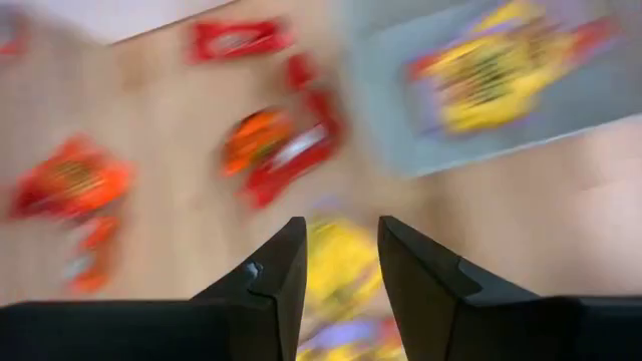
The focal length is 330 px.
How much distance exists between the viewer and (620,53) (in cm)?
22.2

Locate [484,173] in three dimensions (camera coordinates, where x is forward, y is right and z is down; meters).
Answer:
(0.245, 0.124, -0.003)

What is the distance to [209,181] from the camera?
288mm

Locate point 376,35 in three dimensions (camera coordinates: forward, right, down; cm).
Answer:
(27.0, 4.7, -11.8)

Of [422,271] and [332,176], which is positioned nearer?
[422,271]

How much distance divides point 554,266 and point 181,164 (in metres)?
0.31

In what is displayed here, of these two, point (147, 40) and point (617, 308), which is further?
point (147, 40)

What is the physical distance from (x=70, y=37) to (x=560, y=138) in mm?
460

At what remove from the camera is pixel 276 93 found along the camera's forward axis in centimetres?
28.5

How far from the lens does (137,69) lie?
0.32 m

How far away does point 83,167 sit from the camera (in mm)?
295

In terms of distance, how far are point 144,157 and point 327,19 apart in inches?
8.18

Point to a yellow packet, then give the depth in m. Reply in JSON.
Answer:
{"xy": [341, 271], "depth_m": 0.241}

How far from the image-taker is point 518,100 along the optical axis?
219 millimetres

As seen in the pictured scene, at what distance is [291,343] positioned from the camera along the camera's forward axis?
7.4 centimetres

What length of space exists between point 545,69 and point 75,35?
0.43 metres

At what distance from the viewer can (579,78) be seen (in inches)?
9.27

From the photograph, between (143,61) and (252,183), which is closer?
(252,183)
